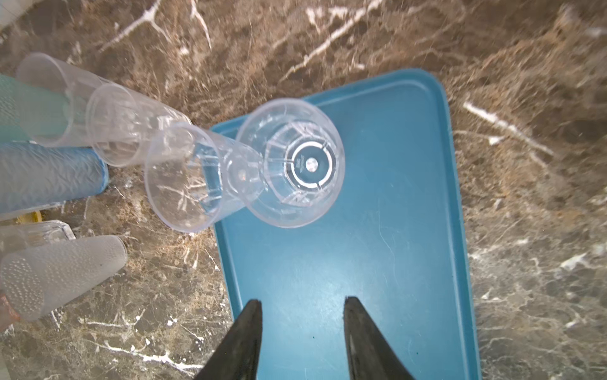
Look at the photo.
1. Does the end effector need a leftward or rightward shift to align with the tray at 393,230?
Right.
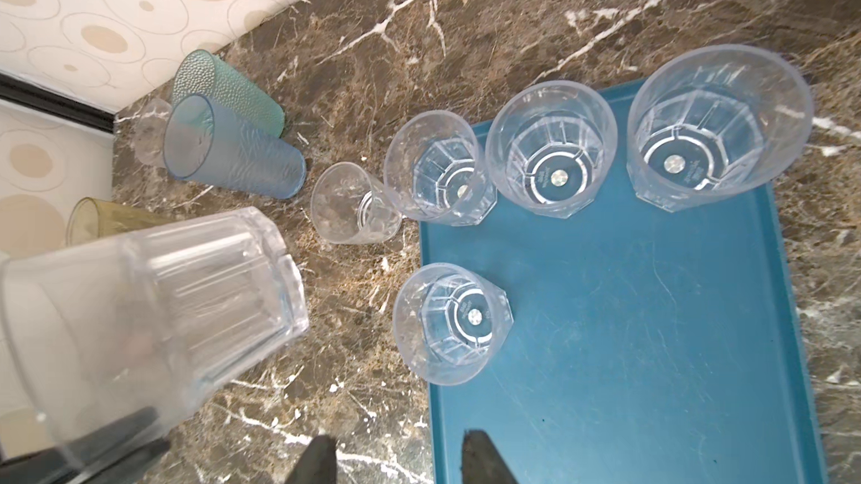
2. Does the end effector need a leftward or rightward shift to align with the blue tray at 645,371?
Right.
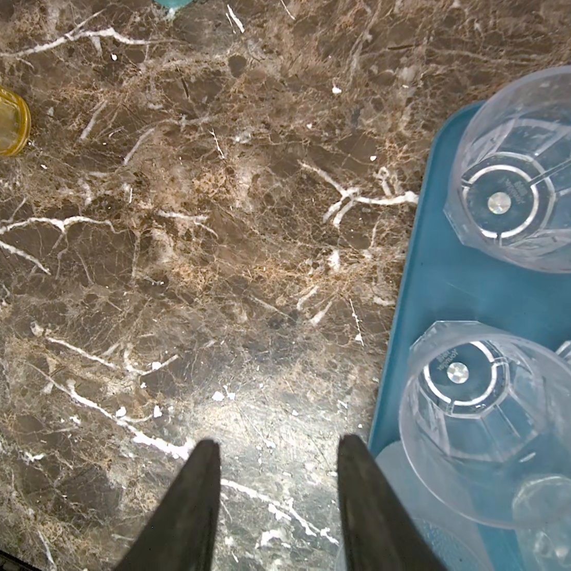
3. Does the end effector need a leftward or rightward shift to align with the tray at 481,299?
Right.
